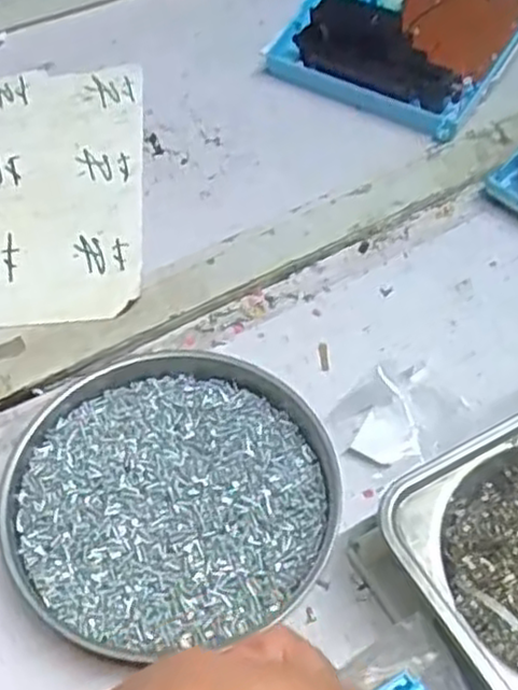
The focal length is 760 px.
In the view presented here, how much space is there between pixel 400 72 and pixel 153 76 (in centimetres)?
15.9

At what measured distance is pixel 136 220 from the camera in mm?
429

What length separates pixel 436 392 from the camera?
0.366m

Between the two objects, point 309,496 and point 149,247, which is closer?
point 309,496

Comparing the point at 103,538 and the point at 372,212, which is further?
the point at 372,212

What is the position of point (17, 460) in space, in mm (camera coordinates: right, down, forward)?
(-103, 49, 321)

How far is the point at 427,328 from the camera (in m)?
0.388

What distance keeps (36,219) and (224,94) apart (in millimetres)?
153

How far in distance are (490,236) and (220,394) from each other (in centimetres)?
18.2

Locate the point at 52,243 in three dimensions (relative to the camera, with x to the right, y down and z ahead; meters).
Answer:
(-0.113, -0.055, 0.418)

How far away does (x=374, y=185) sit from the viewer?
44.1 centimetres

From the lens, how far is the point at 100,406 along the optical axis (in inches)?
13.60

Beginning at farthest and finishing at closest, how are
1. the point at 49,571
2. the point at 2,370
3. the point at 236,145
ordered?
the point at 236,145, the point at 2,370, the point at 49,571

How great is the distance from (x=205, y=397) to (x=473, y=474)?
12.3 centimetres

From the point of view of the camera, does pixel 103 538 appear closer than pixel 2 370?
Yes

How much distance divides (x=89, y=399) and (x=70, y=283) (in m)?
0.083

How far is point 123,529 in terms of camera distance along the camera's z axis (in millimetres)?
315

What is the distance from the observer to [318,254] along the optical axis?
416 millimetres

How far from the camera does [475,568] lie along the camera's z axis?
0.276 meters

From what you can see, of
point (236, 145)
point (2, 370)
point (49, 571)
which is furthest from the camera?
point (236, 145)

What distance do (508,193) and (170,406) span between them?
22.4cm

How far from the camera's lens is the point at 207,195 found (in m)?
0.440

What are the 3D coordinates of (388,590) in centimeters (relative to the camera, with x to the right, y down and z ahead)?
(5.3, 10.1, 30.7)
